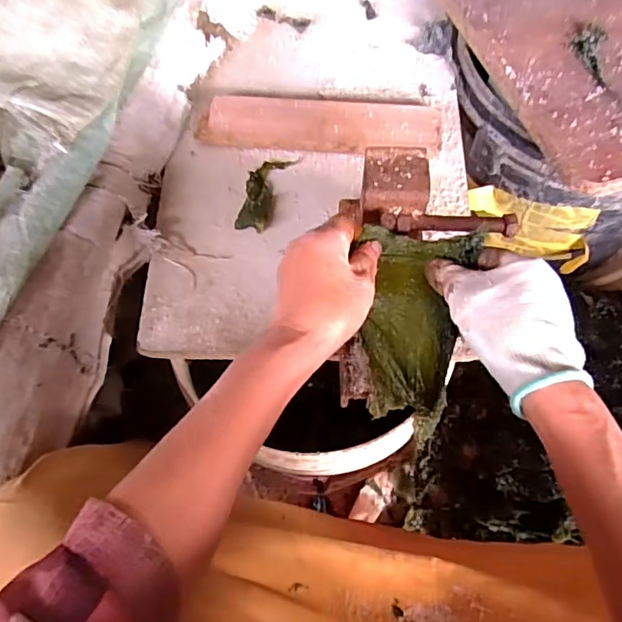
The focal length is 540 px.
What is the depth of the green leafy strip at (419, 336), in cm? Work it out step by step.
Endpoints: (468, 233), (419, 447)
Actual span ≈ 17.7 cm
Span in pixels = sqrt((468 - 419)^2 + (447 - 233)^2) = 220 px
Depth = focal length * actual span / span in pixels = 540 * 17.7 / 220 = 43.4 cm
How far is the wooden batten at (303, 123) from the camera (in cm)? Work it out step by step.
Endpoints: (205, 120), (440, 132)
Actual span ≈ 26.4 cm
Span in pixels = sqrt((440 - 205)^2 + (132 - 120)^2) = 235 px
Depth = focal length * actual span / span in pixels = 540 * 26.4 / 235 = 60.7 cm
